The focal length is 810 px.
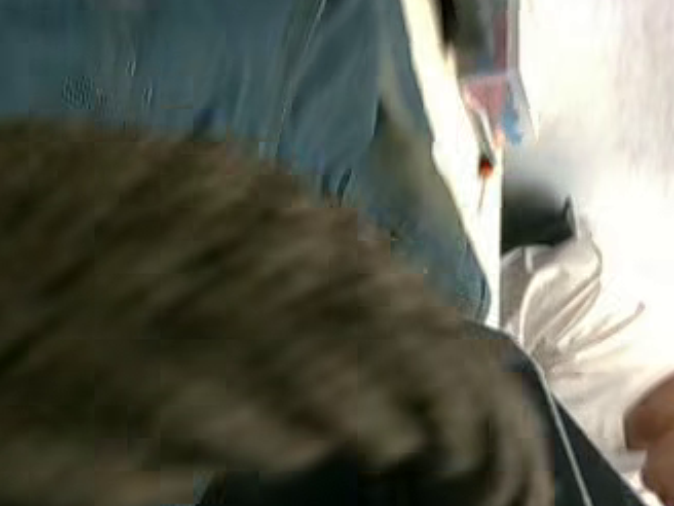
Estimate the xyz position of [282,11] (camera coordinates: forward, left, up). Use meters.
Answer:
(0.319, 0.021, 0.093)

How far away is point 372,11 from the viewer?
1.287 ft

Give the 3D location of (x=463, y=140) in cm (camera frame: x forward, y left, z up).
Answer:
(74.4, -11.6, 10.2)

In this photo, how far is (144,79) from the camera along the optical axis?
0.765 feet

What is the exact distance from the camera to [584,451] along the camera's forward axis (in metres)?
0.070

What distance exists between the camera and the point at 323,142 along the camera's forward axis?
0.359 m

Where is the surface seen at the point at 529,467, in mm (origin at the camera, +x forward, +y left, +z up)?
(56, -14, -15)

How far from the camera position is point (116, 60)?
220mm

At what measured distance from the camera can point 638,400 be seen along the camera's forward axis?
0.948 m

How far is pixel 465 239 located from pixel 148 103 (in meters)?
0.344

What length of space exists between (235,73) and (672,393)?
78.5 cm

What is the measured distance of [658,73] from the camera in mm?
855

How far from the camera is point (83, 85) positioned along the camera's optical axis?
0.206 meters

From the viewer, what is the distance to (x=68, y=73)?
0.201 meters
